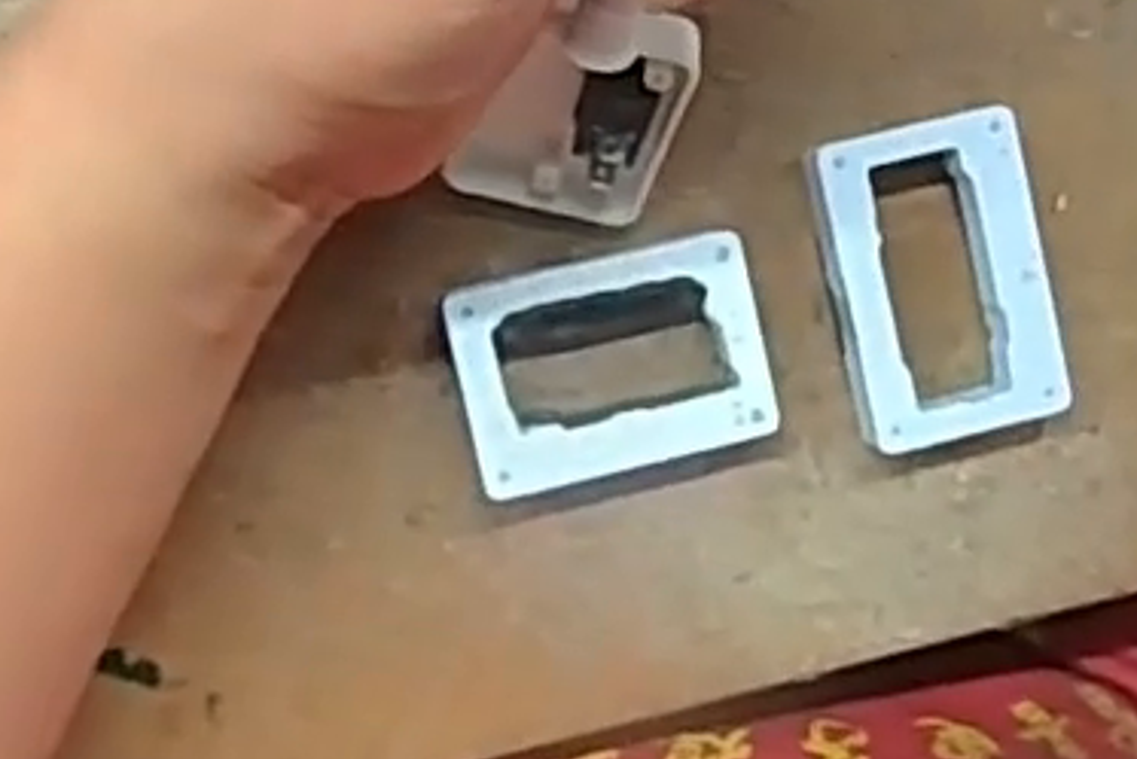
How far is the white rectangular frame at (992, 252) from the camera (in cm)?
34.7
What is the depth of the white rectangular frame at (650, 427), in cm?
33.6
